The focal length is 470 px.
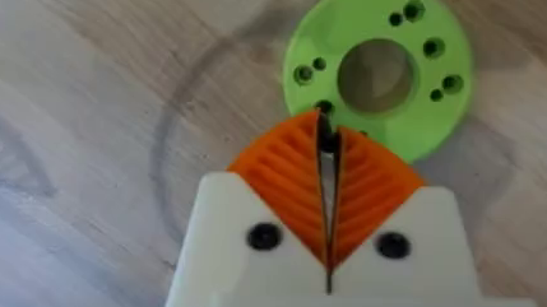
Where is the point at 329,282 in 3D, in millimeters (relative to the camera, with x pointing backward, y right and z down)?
(-132, 16, 36)

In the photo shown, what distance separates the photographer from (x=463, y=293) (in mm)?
121

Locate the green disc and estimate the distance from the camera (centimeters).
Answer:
[378, 70], 22.5 centimeters

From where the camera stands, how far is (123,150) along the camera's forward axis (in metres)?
0.26

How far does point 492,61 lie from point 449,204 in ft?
0.35

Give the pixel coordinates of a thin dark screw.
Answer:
[324,125]

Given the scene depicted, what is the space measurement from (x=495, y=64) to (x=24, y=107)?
0.797 ft

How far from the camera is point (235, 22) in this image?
23.2 cm

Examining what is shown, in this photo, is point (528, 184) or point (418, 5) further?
point (528, 184)

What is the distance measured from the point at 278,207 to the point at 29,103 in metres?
0.16

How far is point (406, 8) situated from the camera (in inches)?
8.19

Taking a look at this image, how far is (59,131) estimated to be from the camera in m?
0.26

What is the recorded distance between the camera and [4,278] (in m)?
0.28

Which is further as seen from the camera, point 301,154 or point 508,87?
point 508,87

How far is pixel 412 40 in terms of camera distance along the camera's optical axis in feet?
0.67

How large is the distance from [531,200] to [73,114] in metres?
0.24

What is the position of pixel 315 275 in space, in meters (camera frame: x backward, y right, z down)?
(-0.129, 0.012, 0.034)

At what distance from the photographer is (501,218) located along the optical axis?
9.50 inches

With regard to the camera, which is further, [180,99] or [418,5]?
[180,99]
